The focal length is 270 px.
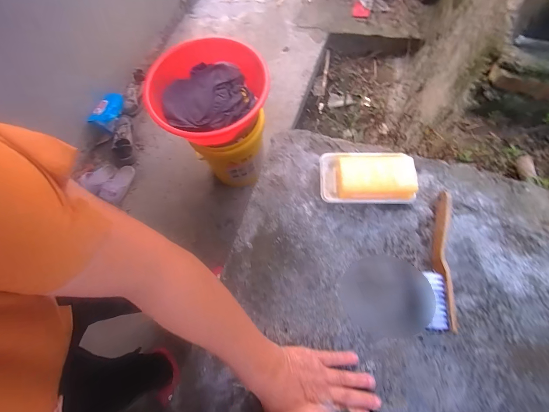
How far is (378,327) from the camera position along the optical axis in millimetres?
389

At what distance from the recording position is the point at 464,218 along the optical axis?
431 mm

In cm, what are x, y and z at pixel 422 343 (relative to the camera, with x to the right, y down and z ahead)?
(20.8, 19.4, 38.1)

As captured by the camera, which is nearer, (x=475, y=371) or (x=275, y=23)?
(x=475, y=371)

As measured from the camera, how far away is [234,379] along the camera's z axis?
0.373m

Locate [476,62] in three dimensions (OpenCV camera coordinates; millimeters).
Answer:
(647, -461, 867)

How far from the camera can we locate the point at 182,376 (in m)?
0.385

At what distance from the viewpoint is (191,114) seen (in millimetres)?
928

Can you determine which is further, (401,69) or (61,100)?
(401,69)

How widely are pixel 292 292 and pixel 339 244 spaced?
0.104 meters

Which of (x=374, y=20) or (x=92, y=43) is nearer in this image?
(x=92, y=43)

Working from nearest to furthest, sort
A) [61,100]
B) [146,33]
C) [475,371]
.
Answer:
[475,371]
[61,100]
[146,33]

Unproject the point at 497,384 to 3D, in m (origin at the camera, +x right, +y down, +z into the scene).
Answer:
(0.300, 0.240, 0.364)

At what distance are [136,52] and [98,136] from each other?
1.681 feet

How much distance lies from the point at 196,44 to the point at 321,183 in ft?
2.642

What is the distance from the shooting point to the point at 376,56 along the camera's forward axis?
1.601 meters

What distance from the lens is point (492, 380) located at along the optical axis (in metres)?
0.365

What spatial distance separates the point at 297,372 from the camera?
13.68 inches

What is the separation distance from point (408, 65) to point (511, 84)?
3.074 feet

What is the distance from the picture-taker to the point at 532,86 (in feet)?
2.372

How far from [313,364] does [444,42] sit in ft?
4.820

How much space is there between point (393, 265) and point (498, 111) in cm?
72.8

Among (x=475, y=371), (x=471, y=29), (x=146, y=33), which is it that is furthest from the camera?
(x=146, y=33)
